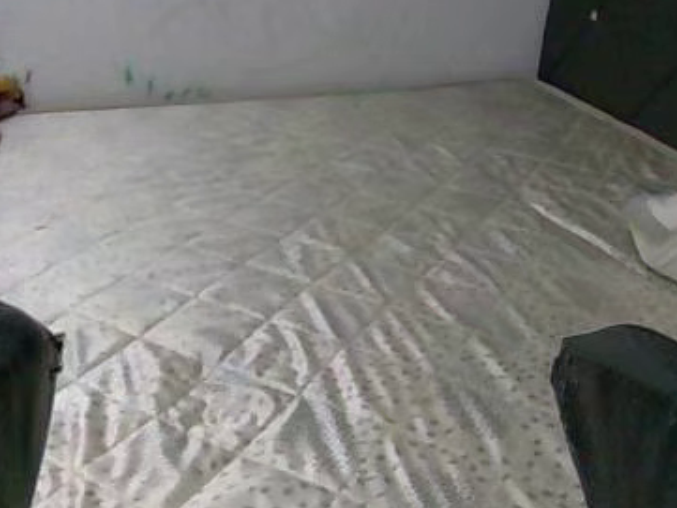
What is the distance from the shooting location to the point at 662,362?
8.8cm

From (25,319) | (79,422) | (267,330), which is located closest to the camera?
(25,319)

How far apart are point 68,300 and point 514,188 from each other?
67.2 centimetres

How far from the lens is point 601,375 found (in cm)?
9.5

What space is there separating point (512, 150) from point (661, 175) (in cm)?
22.3

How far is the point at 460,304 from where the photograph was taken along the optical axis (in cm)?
87.8

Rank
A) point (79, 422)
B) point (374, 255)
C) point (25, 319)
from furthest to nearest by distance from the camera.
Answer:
point (374, 255) → point (79, 422) → point (25, 319)

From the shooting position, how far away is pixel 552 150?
132.9 centimetres

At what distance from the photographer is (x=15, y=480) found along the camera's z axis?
8.3cm

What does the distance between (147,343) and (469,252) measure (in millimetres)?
431

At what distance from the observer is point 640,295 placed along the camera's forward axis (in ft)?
3.04

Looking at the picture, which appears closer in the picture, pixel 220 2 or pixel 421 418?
pixel 421 418

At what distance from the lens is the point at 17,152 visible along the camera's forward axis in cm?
122.2

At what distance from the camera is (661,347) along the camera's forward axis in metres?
0.09

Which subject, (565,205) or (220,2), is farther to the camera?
(220,2)

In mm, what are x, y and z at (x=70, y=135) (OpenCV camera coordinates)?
(-463, -204, 1305)

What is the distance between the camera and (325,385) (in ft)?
2.40

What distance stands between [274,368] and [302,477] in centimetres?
15.2

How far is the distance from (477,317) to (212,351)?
0.957 ft

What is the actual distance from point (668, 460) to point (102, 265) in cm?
88.9

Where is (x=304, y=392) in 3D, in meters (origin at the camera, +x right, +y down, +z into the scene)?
(-0.032, 0.131, 0.716)

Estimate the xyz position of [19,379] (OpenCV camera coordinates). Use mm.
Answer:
(-35, 14, 81)
